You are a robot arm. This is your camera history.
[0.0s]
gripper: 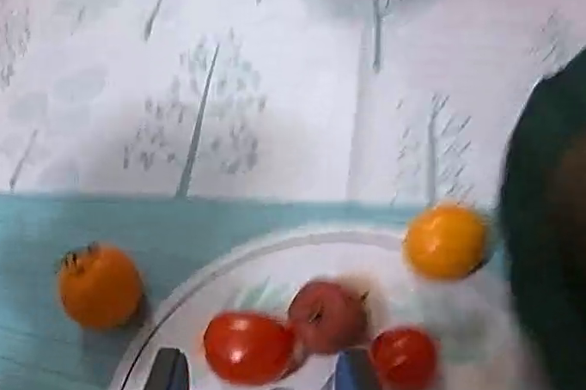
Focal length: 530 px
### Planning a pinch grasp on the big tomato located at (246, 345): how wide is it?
roughly 3.7 centimetres

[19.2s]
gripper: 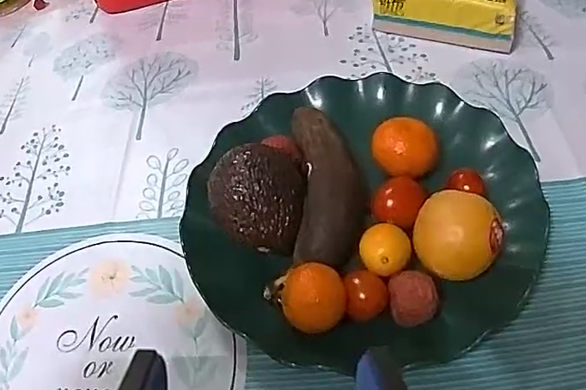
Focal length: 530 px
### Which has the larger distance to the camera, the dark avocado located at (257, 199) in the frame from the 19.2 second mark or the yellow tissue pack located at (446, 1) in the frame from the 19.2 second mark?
the yellow tissue pack

